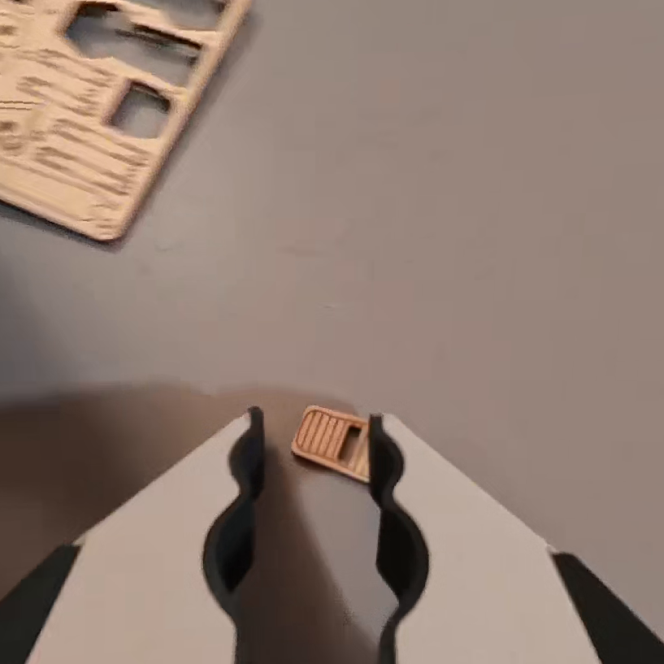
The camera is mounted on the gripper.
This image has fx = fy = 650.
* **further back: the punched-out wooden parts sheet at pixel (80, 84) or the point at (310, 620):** the punched-out wooden parts sheet at pixel (80, 84)
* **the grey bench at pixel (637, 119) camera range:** 201 mm
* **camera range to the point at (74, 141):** 193 mm
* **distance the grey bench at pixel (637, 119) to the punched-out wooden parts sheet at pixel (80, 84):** 155 mm
